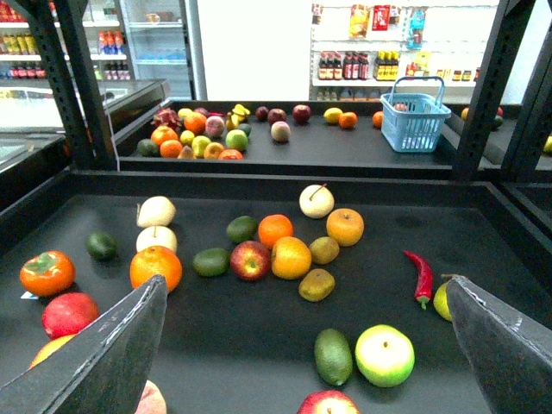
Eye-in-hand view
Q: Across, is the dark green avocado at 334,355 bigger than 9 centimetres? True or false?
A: False.
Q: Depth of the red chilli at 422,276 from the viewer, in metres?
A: About 0.704 metres.
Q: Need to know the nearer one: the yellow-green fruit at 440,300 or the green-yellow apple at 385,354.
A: The green-yellow apple is nearer.
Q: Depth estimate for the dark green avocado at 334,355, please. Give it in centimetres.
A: The camera is 50.9 centimetres from the dark green avocado at 334,355.
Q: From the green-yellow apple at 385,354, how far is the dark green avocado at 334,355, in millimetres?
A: approx 75 millimetres
